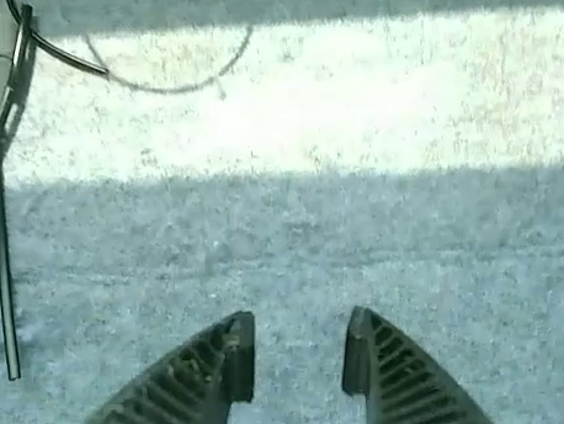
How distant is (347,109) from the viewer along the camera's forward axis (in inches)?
11.76

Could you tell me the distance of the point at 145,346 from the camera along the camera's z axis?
0.280m

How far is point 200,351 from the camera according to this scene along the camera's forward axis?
0.111 meters

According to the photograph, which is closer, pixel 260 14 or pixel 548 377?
pixel 548 377

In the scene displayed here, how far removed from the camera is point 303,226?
0.949 feet

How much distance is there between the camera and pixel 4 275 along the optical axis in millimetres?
284

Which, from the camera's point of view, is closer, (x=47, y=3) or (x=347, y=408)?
(x=347, y=408)

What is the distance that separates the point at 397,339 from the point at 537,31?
257 mm

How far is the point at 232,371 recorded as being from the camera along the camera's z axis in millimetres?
111

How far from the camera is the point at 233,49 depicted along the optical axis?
303 mm

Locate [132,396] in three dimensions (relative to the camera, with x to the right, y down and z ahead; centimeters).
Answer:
(-2.6, 3.2, 9.7)

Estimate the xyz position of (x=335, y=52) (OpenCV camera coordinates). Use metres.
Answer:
(0.029, -0.087, 0.303)

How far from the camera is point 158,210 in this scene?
0.290 metres

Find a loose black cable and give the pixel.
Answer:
[5, 240]

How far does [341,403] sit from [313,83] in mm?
168

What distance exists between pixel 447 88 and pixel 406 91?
0.022 metres

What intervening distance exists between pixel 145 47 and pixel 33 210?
0.341ft
